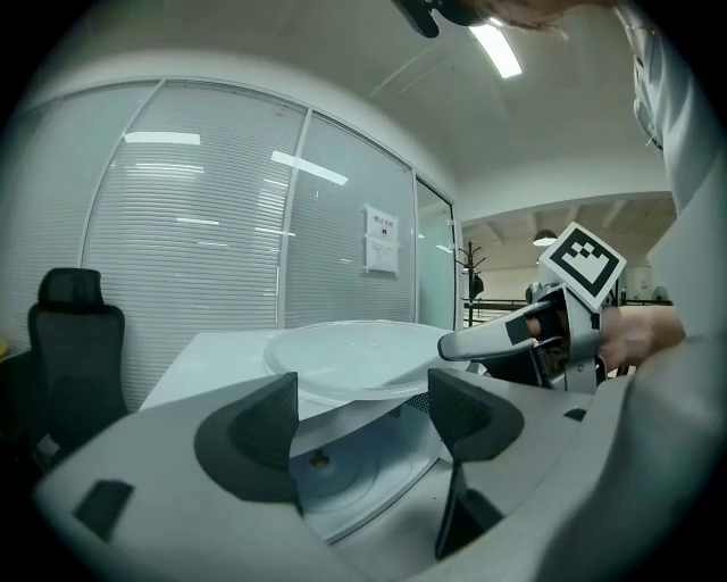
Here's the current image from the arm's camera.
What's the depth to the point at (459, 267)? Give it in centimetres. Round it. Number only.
192

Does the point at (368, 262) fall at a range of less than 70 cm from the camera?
no

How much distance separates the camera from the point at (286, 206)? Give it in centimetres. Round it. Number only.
79

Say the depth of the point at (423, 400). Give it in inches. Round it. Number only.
9

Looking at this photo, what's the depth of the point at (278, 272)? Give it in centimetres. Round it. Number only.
78

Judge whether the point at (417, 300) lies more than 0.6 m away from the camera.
yes

